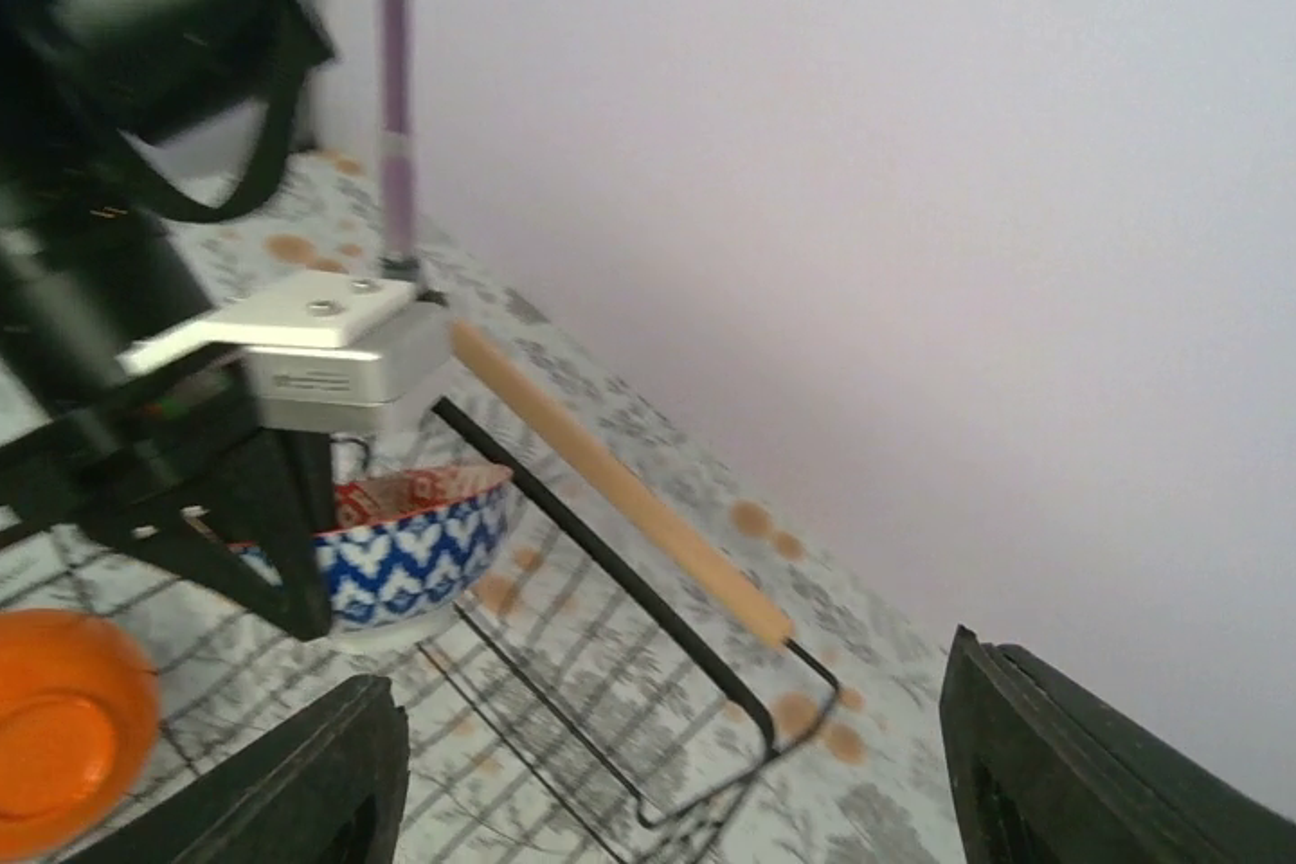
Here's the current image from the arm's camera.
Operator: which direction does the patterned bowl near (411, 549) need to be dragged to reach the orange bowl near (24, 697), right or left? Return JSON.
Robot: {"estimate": "left"}
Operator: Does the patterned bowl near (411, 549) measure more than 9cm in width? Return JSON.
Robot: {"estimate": false}
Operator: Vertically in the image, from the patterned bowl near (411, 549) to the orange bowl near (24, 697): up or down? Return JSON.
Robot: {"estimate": "down"}
